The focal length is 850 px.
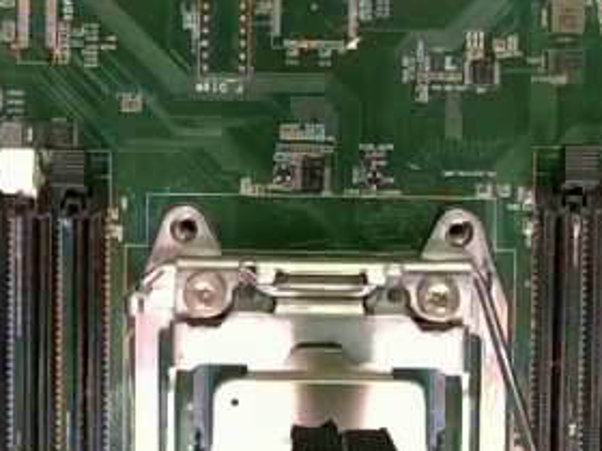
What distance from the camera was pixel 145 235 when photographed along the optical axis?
17.6 cm

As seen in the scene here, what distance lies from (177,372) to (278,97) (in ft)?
0.195

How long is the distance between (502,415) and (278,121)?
0.247 feet

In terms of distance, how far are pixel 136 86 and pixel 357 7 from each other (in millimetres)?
48

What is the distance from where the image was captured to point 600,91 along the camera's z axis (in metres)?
0.172

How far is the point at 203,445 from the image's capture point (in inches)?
7.01

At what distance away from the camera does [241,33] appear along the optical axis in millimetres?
171

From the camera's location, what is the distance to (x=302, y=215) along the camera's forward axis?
176mm

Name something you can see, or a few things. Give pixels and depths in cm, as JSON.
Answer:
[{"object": "cpu cover", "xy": [312, 340], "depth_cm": 17.2}]

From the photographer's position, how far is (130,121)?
174 millimetres

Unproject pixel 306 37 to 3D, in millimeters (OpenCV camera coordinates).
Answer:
(1, -39, 171)

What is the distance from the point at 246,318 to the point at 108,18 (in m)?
0.067

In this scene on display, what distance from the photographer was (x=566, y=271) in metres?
0.174

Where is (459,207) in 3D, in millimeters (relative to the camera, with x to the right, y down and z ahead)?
(32, -4, 175)

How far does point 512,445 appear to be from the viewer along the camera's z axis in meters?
0.180
